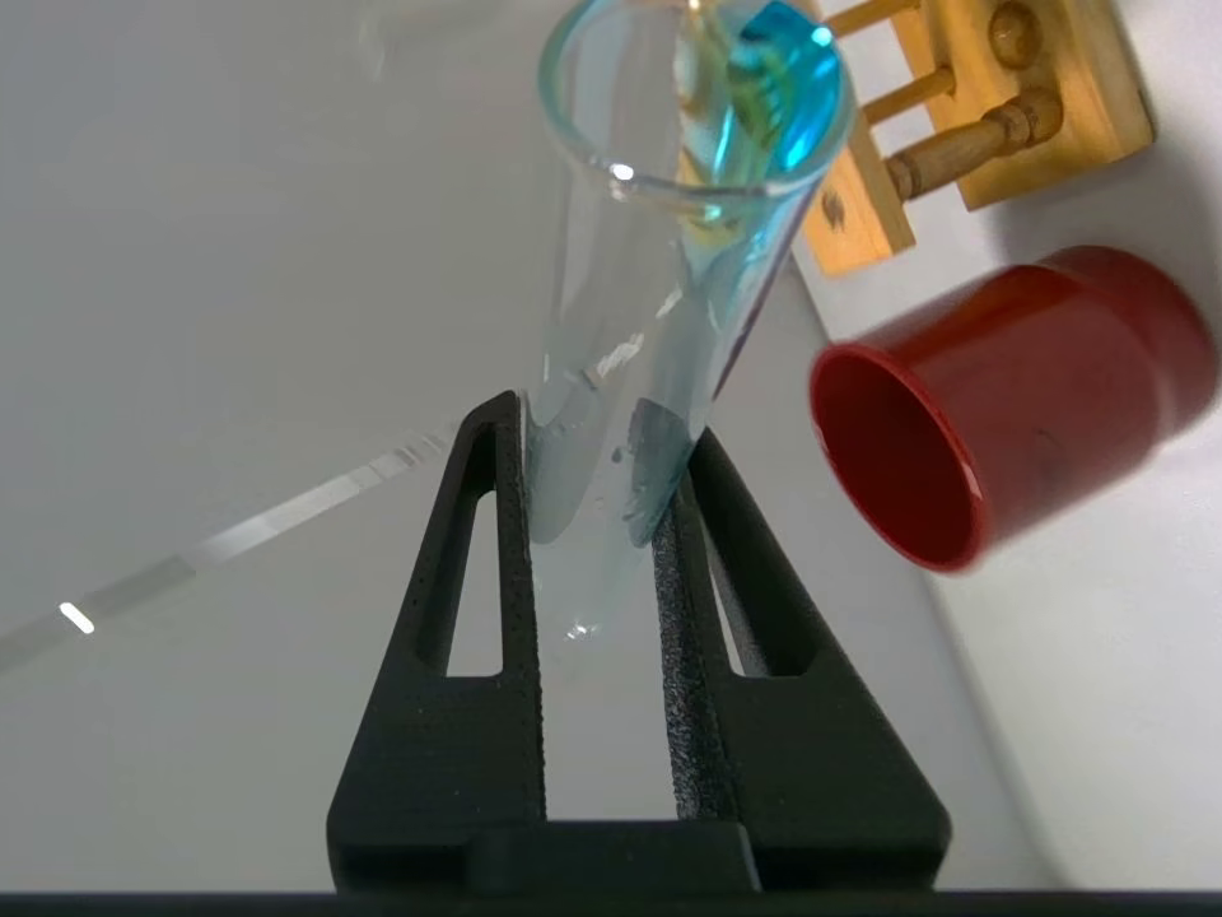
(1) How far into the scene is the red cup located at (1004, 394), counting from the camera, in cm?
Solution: It's roughly 22.8 centimeters from the lens.
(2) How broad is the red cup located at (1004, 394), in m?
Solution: That'd be about 0.073 meters.
